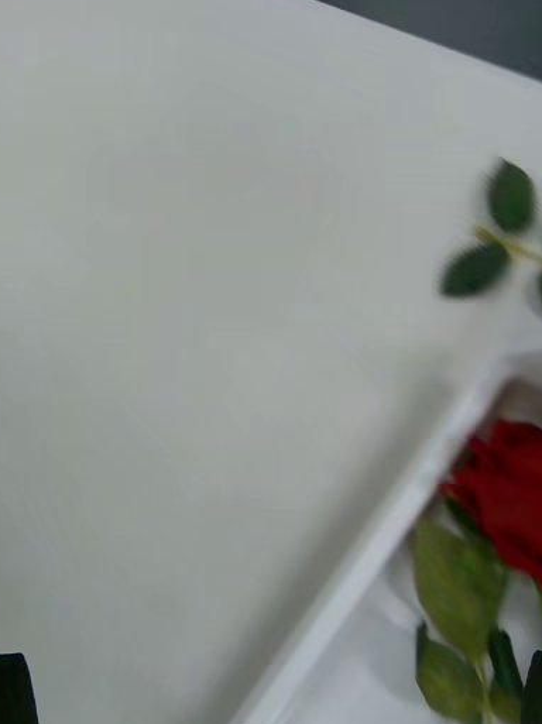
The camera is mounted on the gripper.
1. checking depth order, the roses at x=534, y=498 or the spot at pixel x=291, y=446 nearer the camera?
roses at x=534, y=498
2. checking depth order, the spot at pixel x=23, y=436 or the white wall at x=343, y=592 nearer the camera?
white wall at x=343, y=592
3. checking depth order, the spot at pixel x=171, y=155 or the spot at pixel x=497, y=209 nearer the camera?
spot at pixel x=497, y=209
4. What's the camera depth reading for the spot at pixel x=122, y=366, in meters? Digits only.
0.373
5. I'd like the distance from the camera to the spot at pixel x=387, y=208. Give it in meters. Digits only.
0.367
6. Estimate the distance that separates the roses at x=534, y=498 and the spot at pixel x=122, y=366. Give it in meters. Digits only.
0.259
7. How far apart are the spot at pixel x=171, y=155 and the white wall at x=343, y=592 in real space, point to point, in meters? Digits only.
0.312
